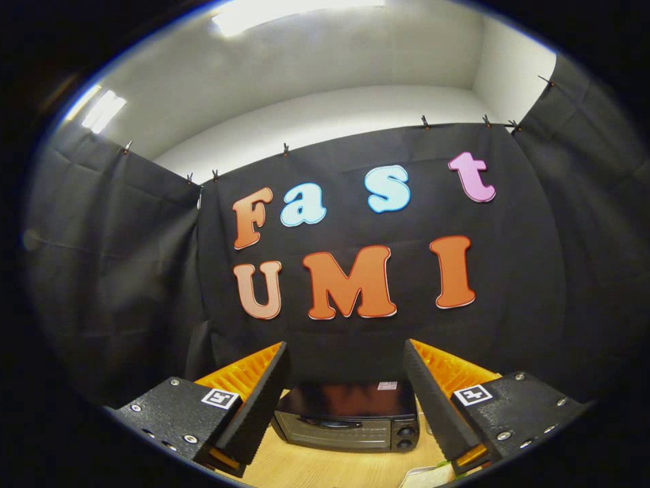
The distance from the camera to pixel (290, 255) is 901 mm.
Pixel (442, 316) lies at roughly 654 mm from the camera.
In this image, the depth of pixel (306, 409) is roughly 370 mm.
